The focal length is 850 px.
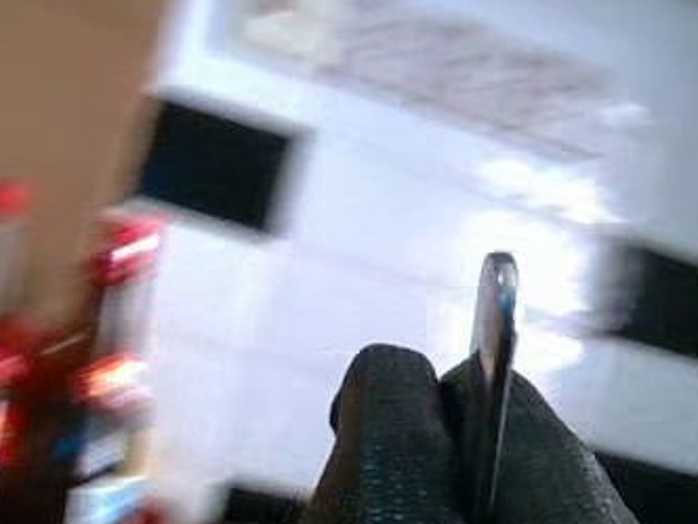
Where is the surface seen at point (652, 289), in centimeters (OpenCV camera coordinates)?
(29.2, 2.7, 81.4)

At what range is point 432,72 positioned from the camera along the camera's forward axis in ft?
2.760

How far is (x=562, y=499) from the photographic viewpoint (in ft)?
0.211

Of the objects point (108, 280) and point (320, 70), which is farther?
point (320, 70)

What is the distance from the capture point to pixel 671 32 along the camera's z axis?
85.9 cm

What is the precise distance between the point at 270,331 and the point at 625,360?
13.08 inches

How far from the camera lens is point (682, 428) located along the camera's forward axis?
788 millimetres

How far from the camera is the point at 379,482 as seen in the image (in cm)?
6.5

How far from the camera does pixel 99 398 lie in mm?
463

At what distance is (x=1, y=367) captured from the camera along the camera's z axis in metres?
0.477

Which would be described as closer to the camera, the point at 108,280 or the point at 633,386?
the point at 108,280

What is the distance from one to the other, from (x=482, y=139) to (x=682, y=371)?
0.288 meters

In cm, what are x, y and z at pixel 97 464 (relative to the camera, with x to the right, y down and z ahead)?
(-13.5, 10.8, 45.4)

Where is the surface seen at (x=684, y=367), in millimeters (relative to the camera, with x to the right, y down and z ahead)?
(317, 100, 798)

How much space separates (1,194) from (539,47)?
0.543m

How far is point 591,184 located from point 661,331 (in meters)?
0.157

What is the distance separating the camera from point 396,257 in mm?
747

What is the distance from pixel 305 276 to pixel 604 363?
11.35 inches

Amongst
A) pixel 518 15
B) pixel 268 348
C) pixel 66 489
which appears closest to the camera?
pixel 66 489

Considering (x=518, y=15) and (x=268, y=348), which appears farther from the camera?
(x=518, y=15)

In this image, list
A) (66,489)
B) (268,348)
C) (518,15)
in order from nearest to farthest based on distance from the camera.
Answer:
(66,489), (268,348), (518,15)

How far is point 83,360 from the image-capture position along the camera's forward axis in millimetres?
474

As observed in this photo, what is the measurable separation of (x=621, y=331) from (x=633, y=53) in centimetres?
27.6
